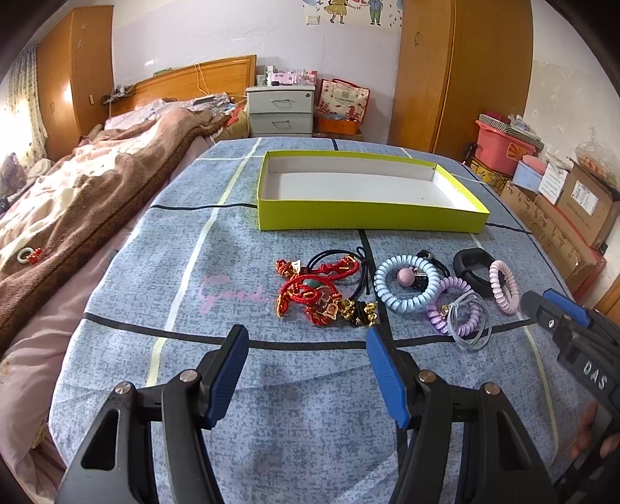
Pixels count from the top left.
(1) Is the distance from the camera to the purple coil seen at (457, 306) smaller than the distance from the camera to the pink ball seen at (406, 276)?
Solution: yes
(2) Compare the depth of the black elastic seen at (364, 261) and the surface at (418, 162); which is closer to the camera?
Solution: the black elastic seen at (364, 261)
(3) Pick the farther one: the bed seen at (128, 248) or the surface at (144, 194).
Solution: the surface at (144, 194)
(4) distance from camera to the green tray seen at (368, 221), in inches?
Solution: about 8.9in
(5) Report the point-to-point distance between the surface at (144, 194) and the black elastic seen at (364, 261). Report lengths in inches.
Solution: about 22.3in
(6) Which is further off, the surface at (409, 140) or the surface at (396, 152)?
Solution: the surface at (409, 140)
(7) Compared to the surface at (392, 446), how much farther from the lens is the surface at (324, 69), in inches?
Solution: about 46.9in
(8) I want to know how far the surface at (333, 195) is from the camera. Report lengths in inches.
Solution: about 11.0in
